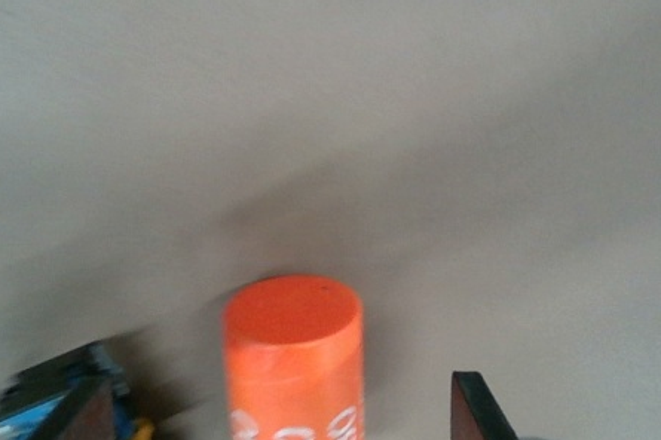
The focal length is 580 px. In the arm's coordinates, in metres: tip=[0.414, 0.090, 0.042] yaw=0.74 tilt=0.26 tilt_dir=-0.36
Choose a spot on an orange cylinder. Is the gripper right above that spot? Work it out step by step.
Orange cylinder: at (294, 416)
Going straight down, the gripper lands at: (281, 354)
Offset right in the picture ≈ 0.003 m
Offset up in the picture ≈ -0.023 m
Picture right, in the arm's axes = (cos(yaw), sin(yaw)) = (cos(0.74), sin(0.74)) = (0.738, 0.674)
Picture up, in the arm's axes = (-sin(yaw), cos(yaw)) = (-0.674, 0.738)
Move = offset right · picture right + offset up · picture up = 0.003 · (0.738, 0.674) + (-0.023) · (-0.674, 0.738) = (0.018, -0.015) m
Goal = tip + move = (0.414, 0.090) + (0.018, -0.015) = (0.432, 0.075) m
Distance to move = √(0.018² + (-0.015)²) = 0.023 m
Lined up (within 0.02 m)? 0.023 ≥ 0.02, so no
